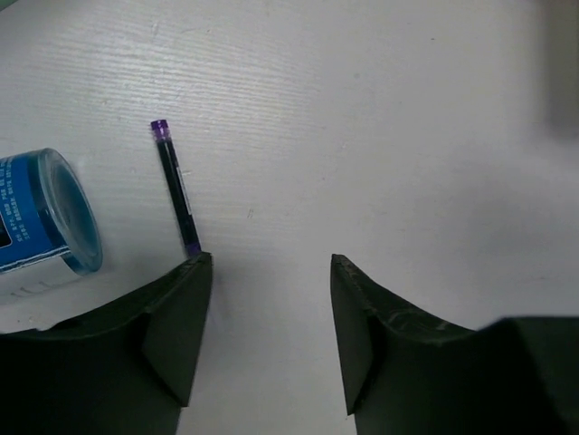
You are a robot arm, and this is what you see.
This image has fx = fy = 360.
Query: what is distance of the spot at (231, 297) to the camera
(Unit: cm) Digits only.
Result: 24.1
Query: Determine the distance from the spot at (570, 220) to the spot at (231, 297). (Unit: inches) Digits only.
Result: 13.1
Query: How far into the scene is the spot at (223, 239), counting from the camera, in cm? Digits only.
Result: 23.3
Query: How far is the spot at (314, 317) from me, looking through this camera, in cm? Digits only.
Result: 26.5
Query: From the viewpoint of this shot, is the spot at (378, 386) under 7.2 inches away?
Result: Yes.
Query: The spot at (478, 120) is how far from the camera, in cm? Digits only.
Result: 28.6
